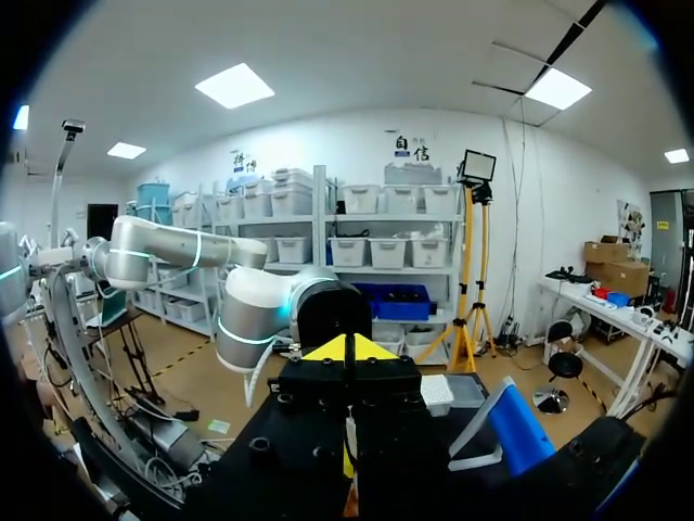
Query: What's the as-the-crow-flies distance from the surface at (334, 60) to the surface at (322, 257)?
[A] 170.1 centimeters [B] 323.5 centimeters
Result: A
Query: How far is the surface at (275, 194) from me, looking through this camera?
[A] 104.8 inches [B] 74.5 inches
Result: B
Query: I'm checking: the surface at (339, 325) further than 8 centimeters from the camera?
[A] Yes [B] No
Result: A
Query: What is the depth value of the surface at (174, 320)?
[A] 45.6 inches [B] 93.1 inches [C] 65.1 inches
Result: B
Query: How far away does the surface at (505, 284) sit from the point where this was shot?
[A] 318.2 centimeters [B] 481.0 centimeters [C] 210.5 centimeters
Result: C
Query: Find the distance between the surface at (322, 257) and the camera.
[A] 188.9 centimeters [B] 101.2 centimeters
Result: A
